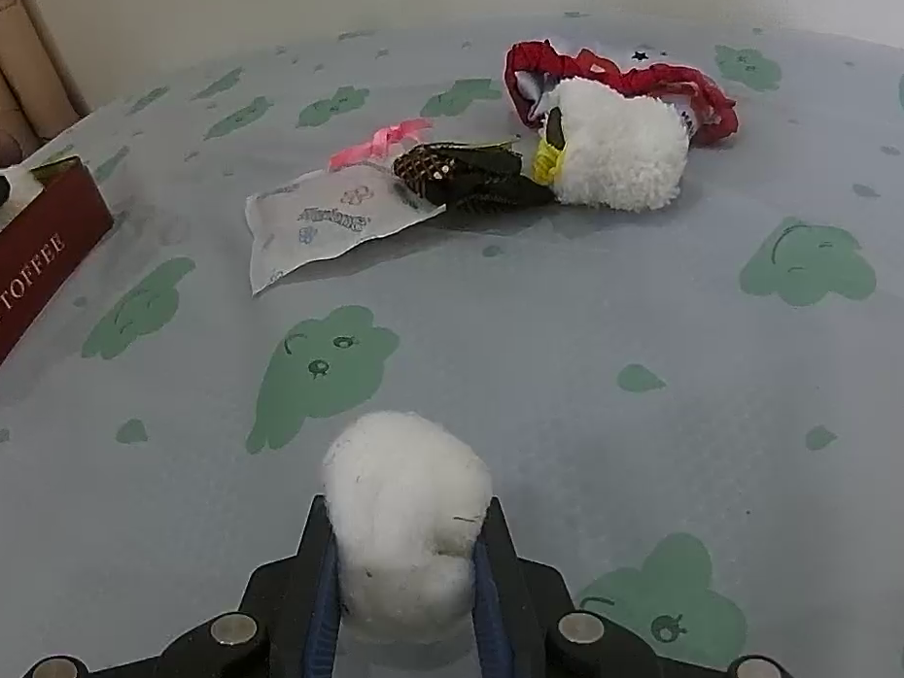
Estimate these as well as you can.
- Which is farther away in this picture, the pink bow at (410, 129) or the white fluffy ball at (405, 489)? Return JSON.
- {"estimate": "pink bow"}
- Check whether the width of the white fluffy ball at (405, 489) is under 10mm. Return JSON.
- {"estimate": false}
